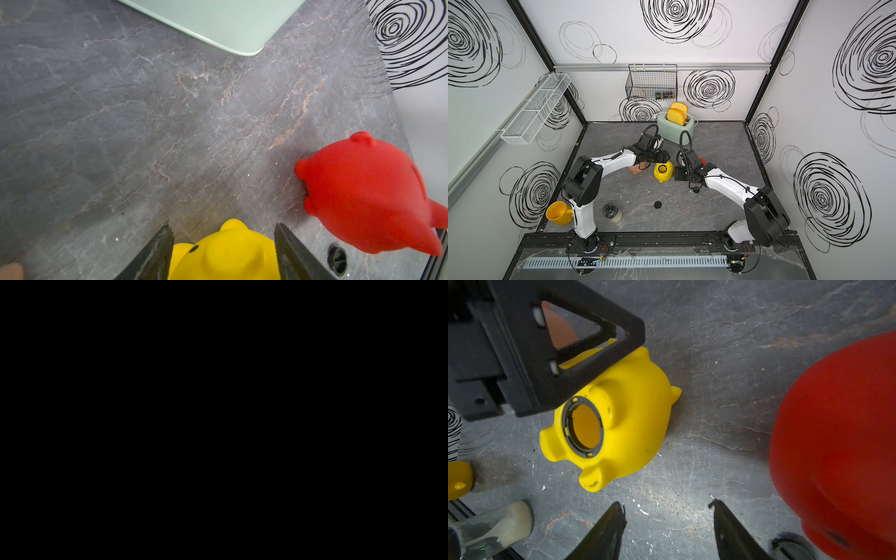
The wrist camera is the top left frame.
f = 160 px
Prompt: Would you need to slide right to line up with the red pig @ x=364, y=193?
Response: Yep

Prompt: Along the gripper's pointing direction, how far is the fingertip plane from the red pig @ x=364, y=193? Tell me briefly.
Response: The approach depth from the fingertips to the red pig @ x=364, y=193 is about 5.0 centimetres.

